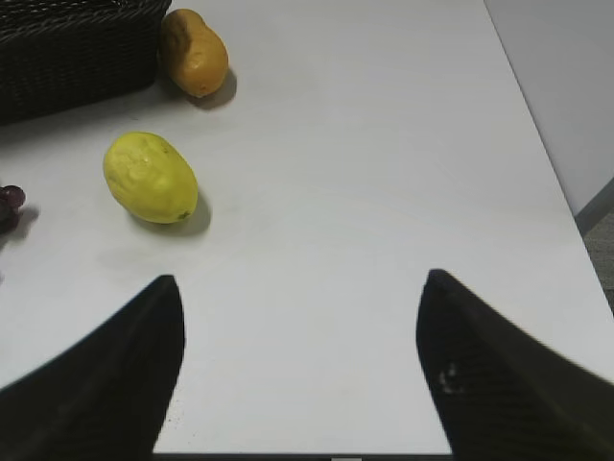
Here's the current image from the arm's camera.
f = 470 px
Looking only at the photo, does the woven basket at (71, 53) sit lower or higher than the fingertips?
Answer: higher
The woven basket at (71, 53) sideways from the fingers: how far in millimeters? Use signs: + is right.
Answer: -213
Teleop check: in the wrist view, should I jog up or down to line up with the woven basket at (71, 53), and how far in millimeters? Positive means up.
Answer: 25
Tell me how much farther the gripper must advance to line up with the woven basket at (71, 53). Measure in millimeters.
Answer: 378
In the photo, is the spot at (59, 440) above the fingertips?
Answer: no
